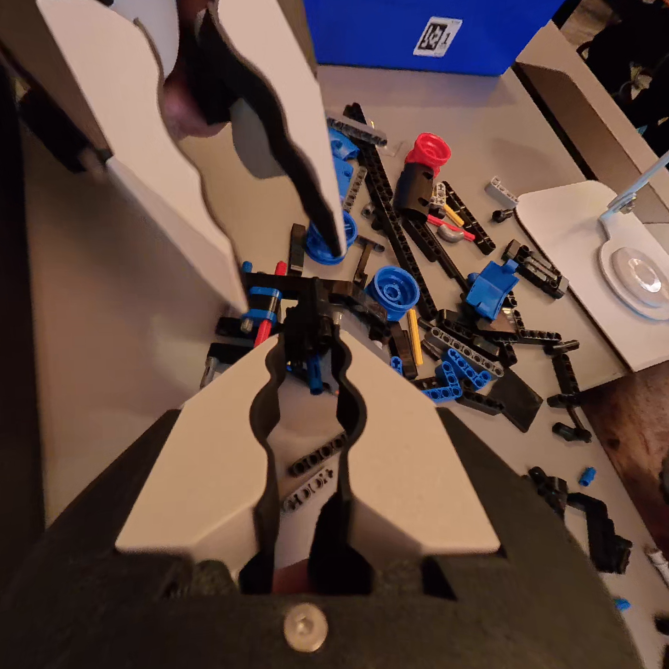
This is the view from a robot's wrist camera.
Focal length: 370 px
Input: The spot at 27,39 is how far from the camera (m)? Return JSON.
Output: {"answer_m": 0.105}
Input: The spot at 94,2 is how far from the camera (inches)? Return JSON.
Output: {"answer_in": 4.5}
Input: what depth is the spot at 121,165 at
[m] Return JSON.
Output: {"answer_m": 0.117}
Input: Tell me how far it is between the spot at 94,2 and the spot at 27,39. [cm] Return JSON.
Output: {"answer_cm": 2.3}
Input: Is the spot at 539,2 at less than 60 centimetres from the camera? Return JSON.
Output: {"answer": true}
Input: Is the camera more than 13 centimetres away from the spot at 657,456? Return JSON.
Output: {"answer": true}
